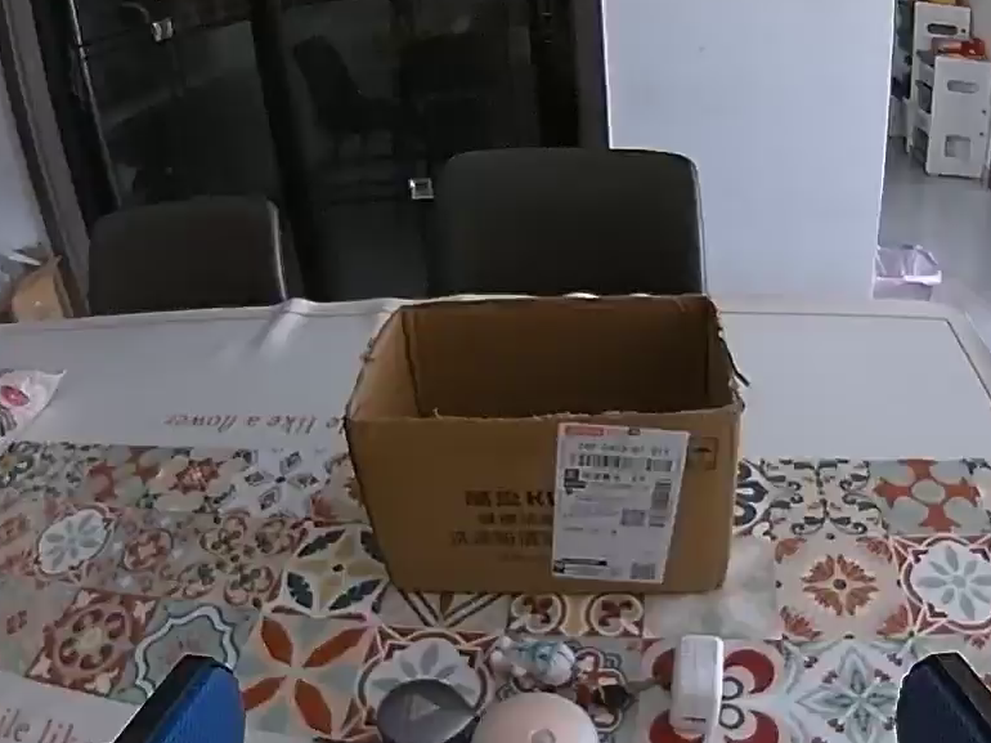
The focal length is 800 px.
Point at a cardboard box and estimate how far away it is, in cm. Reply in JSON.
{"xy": [439, 389], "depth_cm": 61.5}
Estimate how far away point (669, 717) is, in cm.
44.1
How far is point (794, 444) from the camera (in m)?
0.661
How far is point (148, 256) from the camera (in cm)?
102.0
